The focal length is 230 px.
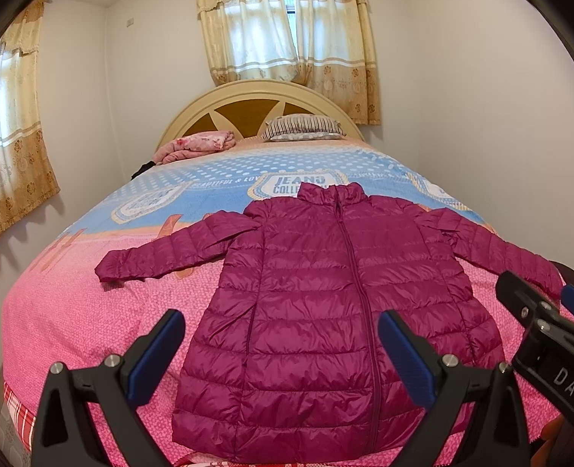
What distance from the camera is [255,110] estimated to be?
172.4 cm

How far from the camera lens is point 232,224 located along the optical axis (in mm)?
462

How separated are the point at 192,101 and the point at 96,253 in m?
1.755

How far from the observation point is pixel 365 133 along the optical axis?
6.085ft

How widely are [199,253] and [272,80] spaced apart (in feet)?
5.789

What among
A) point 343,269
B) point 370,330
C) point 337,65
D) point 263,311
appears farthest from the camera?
point 337,65

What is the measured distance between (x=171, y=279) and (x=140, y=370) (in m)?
0.342

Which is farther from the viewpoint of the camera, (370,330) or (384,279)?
(384,279)

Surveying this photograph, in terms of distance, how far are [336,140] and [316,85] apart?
61.9cm

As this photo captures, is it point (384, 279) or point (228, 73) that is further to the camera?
point (228, 73)

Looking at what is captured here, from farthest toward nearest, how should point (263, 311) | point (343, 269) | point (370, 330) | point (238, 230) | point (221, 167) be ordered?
point (221, 167) > point (238, 230) > point (343, 269) > point (263, 311) > point (370, 330)

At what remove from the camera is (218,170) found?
0.995 m

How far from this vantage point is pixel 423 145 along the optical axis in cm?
174.9

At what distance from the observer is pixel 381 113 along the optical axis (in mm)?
1740

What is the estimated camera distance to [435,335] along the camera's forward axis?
22.1 cm

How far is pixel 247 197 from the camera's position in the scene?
0.681 meters

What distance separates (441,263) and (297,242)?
0.845 feet

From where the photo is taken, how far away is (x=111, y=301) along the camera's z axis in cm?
31.1

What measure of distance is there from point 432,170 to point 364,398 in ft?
6.816

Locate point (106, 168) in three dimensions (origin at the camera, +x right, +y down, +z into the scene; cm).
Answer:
(-180.2, -67.5, 170.7)

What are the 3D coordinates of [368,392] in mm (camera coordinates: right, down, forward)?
(89, 169, 191)

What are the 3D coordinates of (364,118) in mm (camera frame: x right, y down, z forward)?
(674, -989, 1718)

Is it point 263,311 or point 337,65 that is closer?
point 263,311
